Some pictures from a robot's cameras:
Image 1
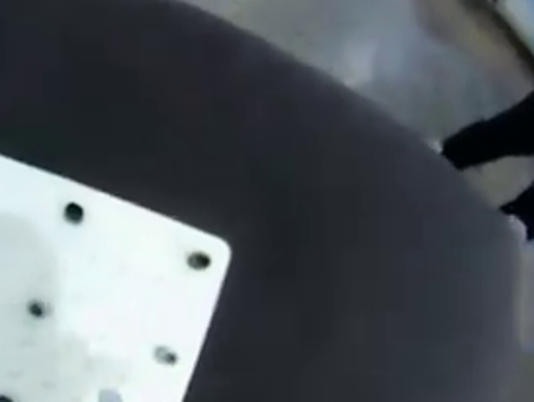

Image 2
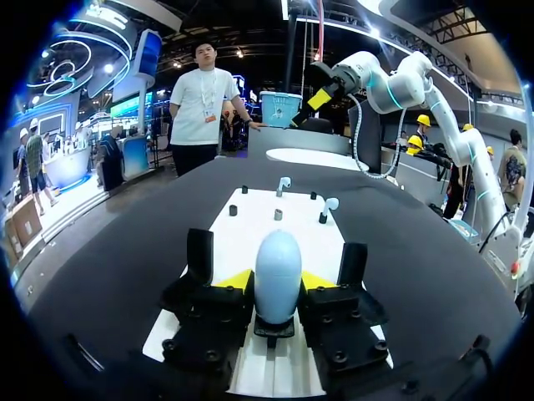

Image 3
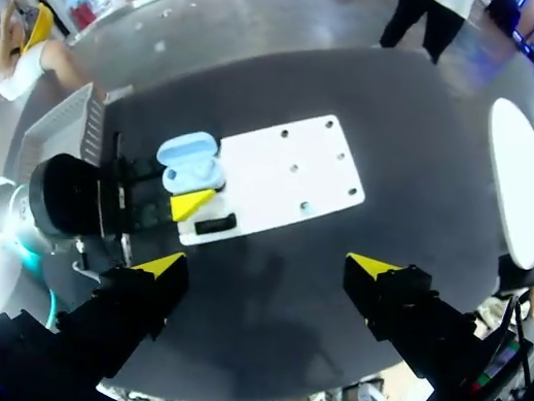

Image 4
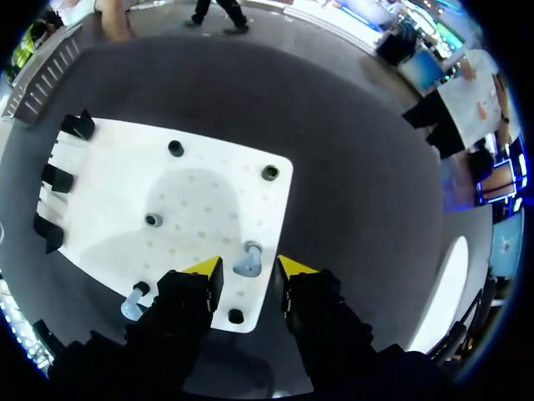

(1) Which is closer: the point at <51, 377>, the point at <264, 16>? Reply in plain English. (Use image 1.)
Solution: In the depth comparison of the point at <51, 377> and the point at <264, 16>, the closer one is the point at <51, 377>.
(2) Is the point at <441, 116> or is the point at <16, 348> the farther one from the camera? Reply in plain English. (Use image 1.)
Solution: Of the point at <441, 116> and the point at <16, 348>, the more remote from the camera is the point at <441, 116>.
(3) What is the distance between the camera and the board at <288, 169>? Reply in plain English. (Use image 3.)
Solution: From the look of it, the board at <288, 169> is 33.3 centimetres from the camera.
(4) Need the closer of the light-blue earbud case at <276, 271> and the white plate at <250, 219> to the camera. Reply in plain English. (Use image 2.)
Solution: Of the light-blue earbud case at <276, 271> and the white plate at <250, 219>, the camera is closer to the light-blue earbud case.
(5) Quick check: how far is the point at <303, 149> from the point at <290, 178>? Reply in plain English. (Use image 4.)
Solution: From the point at <303, 149> to the point at <290, 178> it is 3.7 centimetres.
